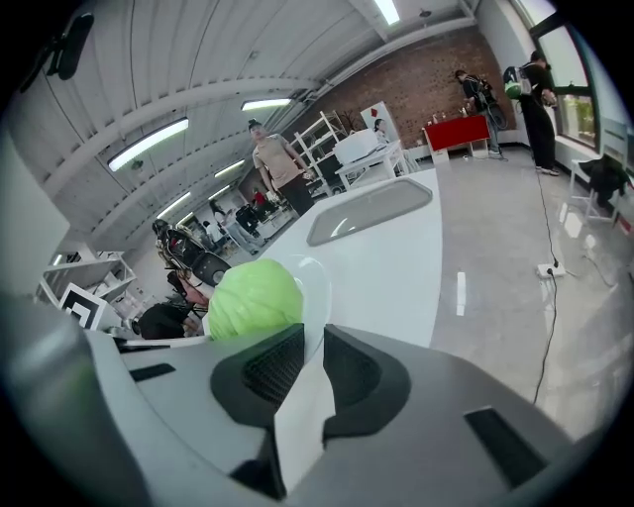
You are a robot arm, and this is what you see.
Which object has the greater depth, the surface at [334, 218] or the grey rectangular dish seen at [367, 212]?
the surface at [334, 218]
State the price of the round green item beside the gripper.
The photo doesn't show a price for the round green item, so I can't tell what it cost.
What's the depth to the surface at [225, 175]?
4.72 m
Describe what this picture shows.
A wide-angle view from a gripper shows a round, light green, cabbage-like item and a grey tray on a white table, with several people, shelves and a brick wall in the large room behind.
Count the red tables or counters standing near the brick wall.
There is one red table or counter near the brick wall.
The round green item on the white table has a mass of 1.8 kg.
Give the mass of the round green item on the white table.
The round green item has a mass of 1.8 kg.
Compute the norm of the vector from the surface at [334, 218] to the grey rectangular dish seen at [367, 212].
0.12 m
